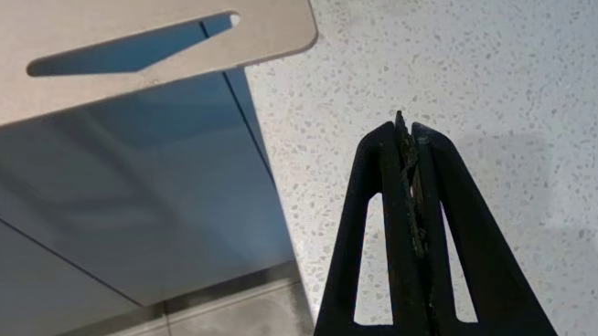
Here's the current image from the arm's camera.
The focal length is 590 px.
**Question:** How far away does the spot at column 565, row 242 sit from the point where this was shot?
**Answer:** About 31.5 centimeters.

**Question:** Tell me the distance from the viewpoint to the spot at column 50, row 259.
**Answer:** About 84.1 centimeters.

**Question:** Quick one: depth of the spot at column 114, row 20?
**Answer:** About 44.1 centimeters.

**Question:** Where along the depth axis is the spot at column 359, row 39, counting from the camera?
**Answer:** About 40.0 centimeters.

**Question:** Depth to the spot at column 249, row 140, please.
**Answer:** About 68.6 centimeters.

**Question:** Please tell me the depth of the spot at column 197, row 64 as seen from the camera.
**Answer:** About 40.8 centimeters.

